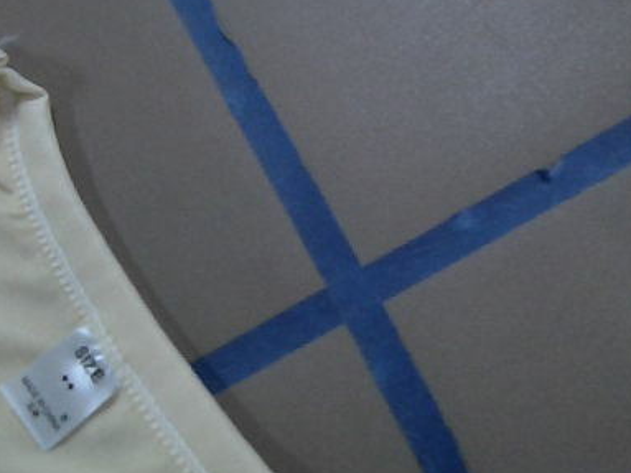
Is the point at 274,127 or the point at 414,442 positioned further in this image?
the point at 274,127

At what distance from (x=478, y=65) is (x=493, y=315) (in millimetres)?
63

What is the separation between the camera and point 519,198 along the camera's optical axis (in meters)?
0.18

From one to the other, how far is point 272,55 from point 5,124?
0.08 meters

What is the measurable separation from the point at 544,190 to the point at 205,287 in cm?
8.5

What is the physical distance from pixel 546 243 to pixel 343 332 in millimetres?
51

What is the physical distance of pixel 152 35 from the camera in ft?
0.71

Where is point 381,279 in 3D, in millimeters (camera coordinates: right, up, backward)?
(16, -10, -181)

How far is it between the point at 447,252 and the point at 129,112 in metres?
0.10

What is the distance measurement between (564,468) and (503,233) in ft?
0.17

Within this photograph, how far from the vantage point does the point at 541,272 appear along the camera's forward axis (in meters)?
0.17

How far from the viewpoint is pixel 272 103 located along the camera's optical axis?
0.20m

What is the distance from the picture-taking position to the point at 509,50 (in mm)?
189

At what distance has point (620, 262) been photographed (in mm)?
168

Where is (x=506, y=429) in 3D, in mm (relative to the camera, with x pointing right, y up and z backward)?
(42, -42, -165)

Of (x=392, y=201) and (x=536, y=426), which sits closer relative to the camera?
(x=536, y=426)

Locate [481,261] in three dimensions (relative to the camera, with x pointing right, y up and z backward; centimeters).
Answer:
(3.8, -0.6, -17.6)

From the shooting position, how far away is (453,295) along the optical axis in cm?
17.5

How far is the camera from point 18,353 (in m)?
0.20

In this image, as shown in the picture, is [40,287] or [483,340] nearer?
[483,340]

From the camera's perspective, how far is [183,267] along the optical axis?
19.4cm
